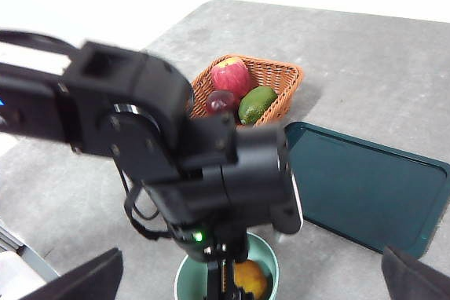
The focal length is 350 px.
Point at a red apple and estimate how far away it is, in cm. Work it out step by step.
Location: (228, 74)
Edge pixels: (212, 83), (248, 74)
Apparent size = sqrt((248 - 212)**2 + (83 - 74)**2) = 37 px
True size ~ 6.6 cm
Depth = focal length * true size / apparent size = 350 * 6.6 / 37 = 62.4 cm
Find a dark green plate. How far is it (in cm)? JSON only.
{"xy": [379, 195], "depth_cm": 47.6}
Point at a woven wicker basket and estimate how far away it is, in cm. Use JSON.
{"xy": [281, 76], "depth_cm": 62.1}
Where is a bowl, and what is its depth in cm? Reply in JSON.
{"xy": [191, 282], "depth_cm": 41.5}
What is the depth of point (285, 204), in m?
0.26
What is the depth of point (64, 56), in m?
0.21
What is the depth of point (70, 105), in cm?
20.0
